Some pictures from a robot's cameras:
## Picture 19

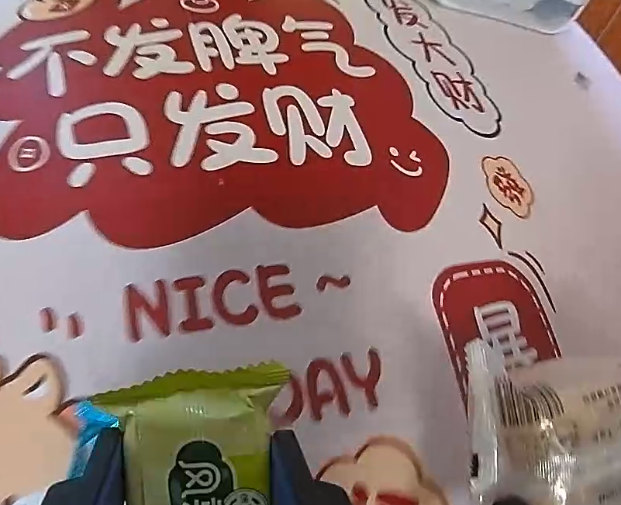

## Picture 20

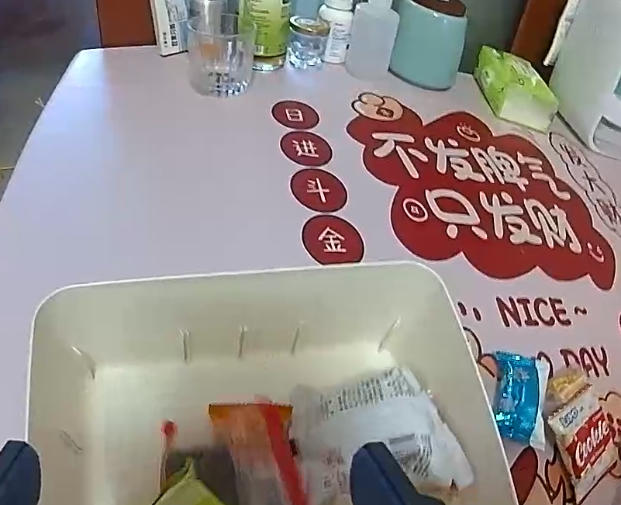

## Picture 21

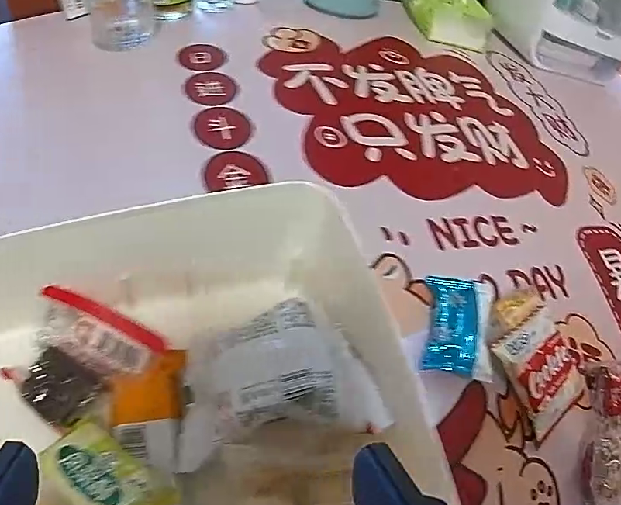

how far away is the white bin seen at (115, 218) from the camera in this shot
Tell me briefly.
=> Somewhere near 8.9 in.
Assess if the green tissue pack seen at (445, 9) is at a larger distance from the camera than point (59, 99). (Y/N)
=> Y
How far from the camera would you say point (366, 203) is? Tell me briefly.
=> 15.0 in.
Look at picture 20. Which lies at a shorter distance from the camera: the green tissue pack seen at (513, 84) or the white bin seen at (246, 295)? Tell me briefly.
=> The white bin is closer.
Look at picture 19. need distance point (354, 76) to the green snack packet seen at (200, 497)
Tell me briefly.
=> 13.0 in or so.
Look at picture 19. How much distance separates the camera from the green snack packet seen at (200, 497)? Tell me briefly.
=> Somewhere near 3.7 in.
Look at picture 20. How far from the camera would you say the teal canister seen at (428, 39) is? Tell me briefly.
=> Approximately 23.5 in.
